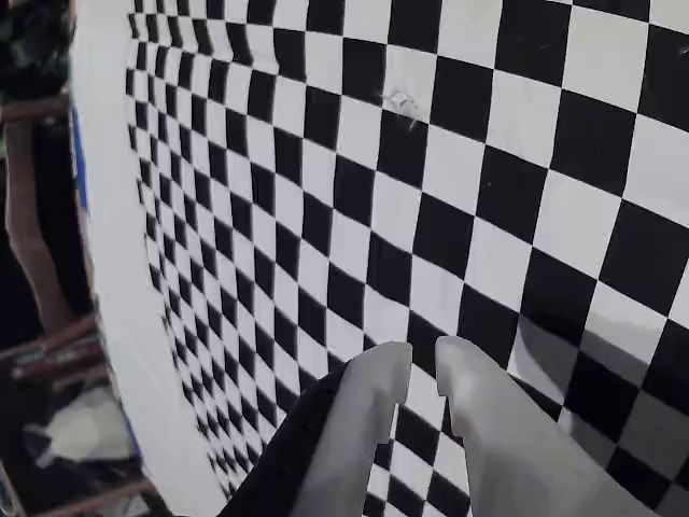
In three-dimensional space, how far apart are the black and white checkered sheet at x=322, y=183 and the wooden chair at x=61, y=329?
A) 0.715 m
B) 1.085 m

A

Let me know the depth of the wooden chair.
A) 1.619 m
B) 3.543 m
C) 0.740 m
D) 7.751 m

C

